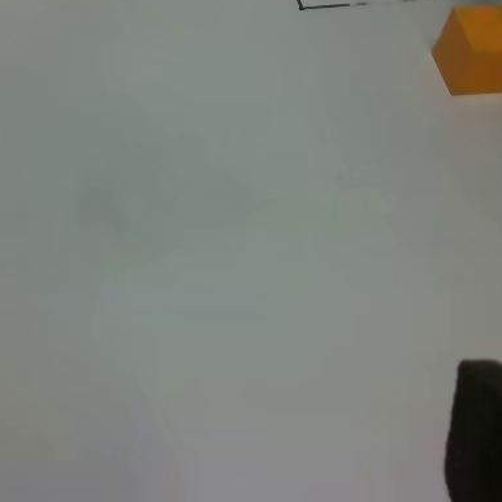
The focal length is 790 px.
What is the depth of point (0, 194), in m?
0.430
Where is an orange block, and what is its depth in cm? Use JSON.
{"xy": [485, 47], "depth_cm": 46.5}
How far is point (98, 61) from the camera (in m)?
0.494
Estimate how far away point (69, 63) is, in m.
0.492
